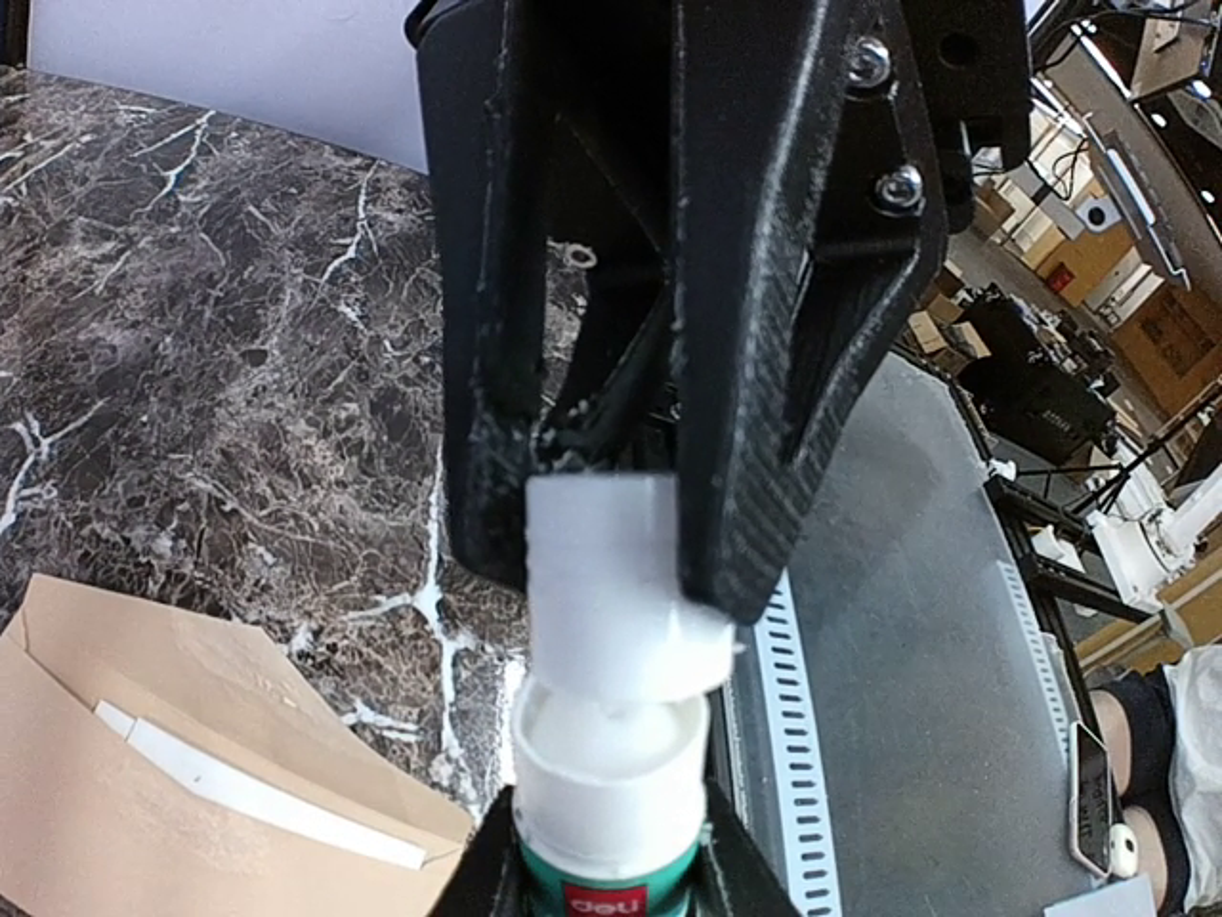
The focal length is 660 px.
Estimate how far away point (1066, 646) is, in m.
0.576
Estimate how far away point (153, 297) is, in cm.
33.4
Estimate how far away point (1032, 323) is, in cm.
295.3
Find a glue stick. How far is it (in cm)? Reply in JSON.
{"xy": [608, 841], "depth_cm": 6.1}
